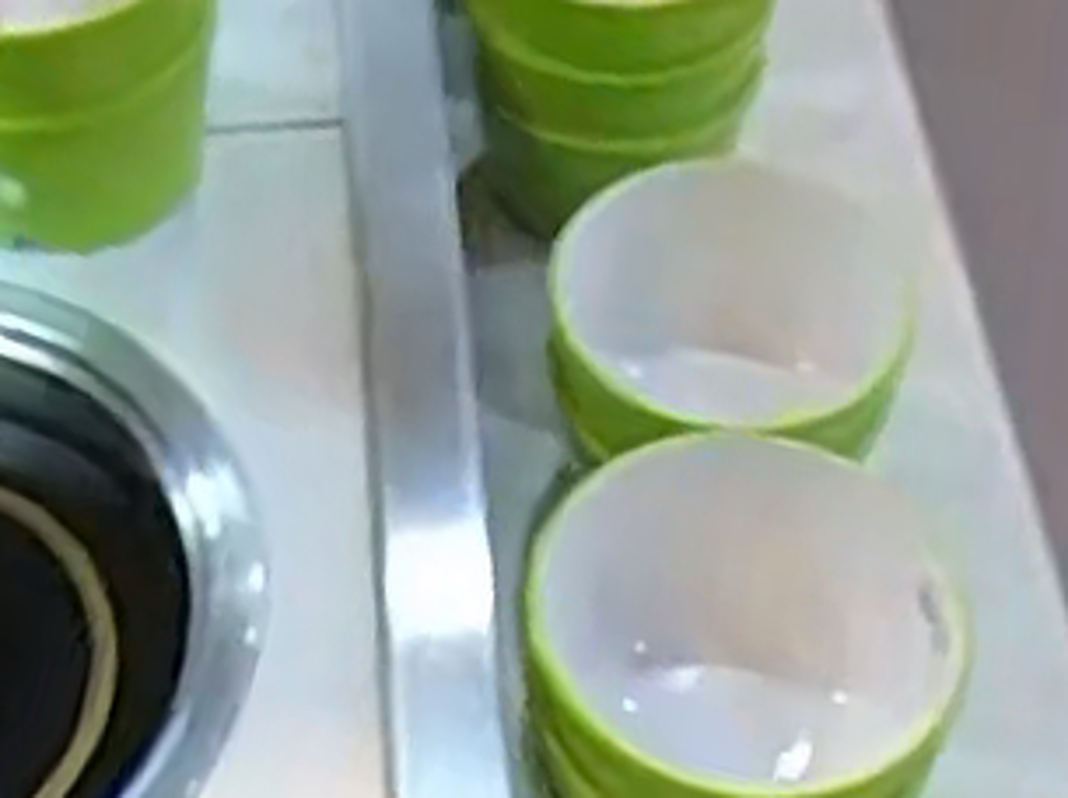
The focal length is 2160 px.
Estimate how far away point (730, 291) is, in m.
0.657
